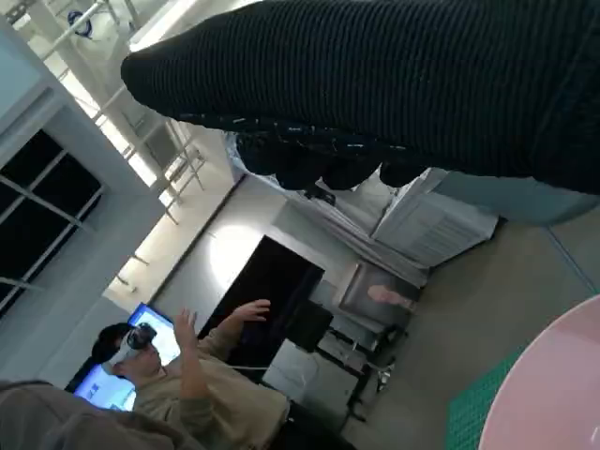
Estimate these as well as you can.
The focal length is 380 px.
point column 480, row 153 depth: 0.07 metres
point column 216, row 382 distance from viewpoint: 1.25 metres
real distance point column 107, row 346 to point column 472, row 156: 1.39 metres
